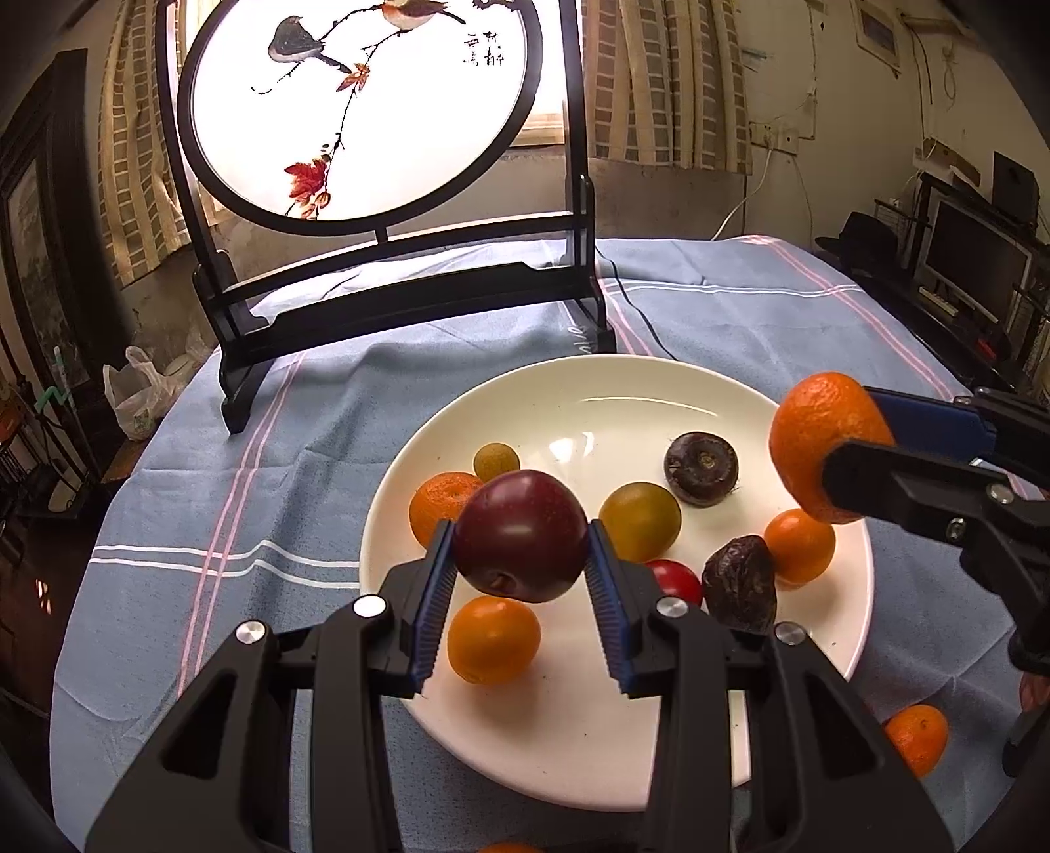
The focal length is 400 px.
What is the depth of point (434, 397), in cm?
30.7
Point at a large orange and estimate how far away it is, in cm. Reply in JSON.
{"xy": [443, 496], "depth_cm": 18.1}
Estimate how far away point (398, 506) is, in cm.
19.5
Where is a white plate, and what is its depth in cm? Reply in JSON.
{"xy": [596, 422], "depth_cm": 25.4}
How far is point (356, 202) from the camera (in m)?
0.268
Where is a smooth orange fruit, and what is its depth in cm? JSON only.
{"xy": [829, 410], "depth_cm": 8.2}
